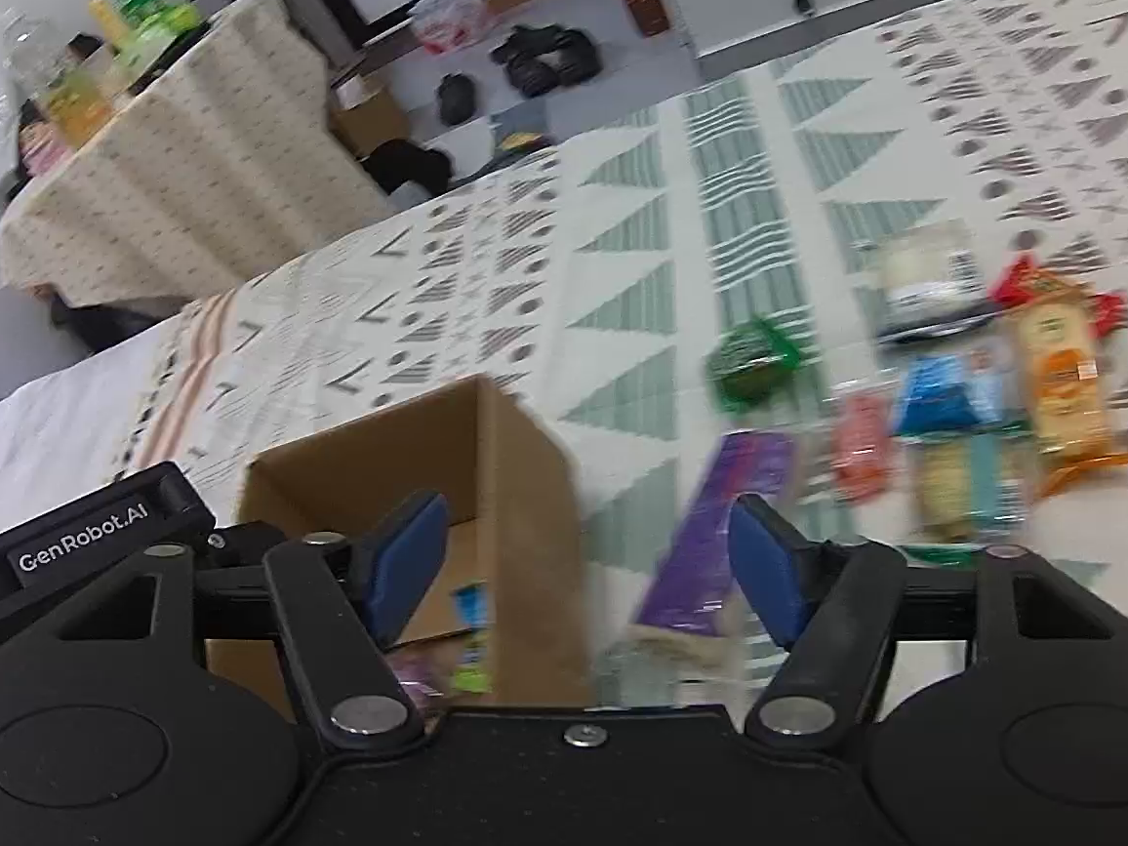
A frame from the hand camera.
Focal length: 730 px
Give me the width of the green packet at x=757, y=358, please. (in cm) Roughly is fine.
4 centimetres

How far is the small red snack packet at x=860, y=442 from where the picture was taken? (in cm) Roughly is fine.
30 centimetres

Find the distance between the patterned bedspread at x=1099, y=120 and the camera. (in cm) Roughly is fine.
37 centimetres

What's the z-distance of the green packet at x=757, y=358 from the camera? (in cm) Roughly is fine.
35 centimetres

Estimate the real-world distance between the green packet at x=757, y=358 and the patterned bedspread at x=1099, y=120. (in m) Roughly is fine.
0.28 metres

